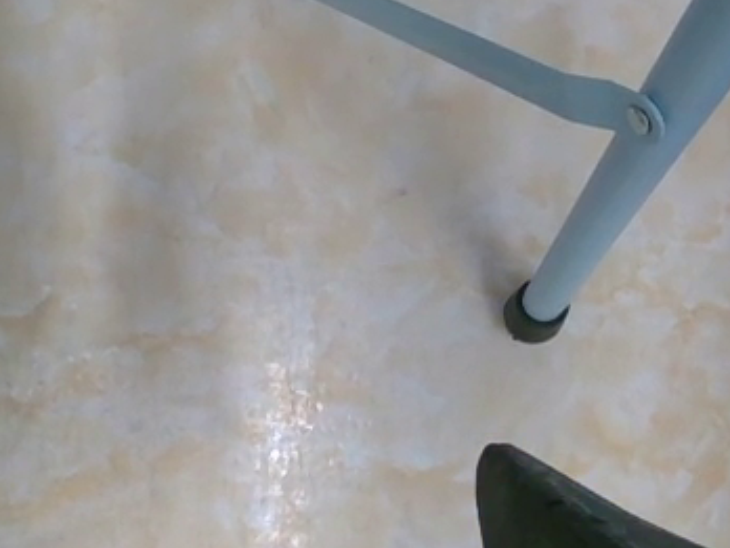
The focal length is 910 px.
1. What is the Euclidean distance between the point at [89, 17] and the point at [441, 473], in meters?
approximately 0.195 meters
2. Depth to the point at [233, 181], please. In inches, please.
approximately 12.0 inches
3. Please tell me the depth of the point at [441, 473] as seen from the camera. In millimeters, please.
approximately 323 millimeters
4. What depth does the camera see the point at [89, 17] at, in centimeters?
approximately 29.2 centimeters
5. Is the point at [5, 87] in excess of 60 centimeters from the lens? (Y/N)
N
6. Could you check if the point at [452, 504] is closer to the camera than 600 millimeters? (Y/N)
Y
